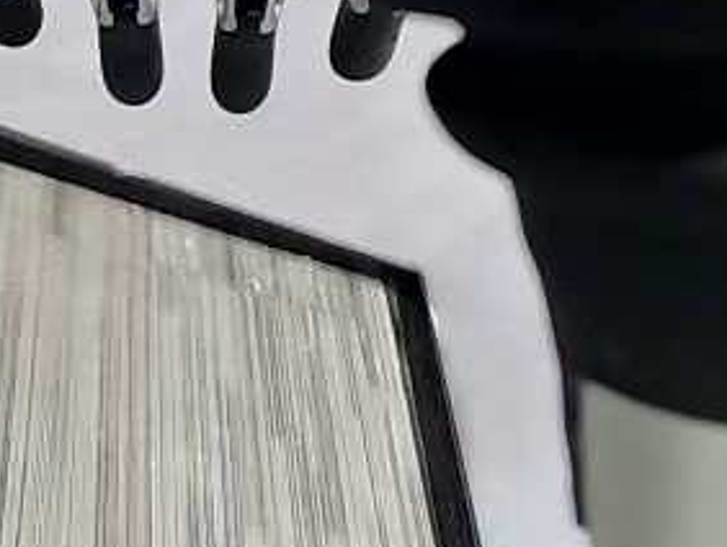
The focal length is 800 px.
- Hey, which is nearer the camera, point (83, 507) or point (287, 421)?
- point (83, 507)
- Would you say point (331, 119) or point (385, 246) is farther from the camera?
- point (385, 246)
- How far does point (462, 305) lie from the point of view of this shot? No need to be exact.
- ~100 centimeters
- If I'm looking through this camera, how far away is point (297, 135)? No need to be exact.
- ~81 centimeters
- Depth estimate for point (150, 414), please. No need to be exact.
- ~75 centimeters
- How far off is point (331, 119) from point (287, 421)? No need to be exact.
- ~32 centimeters
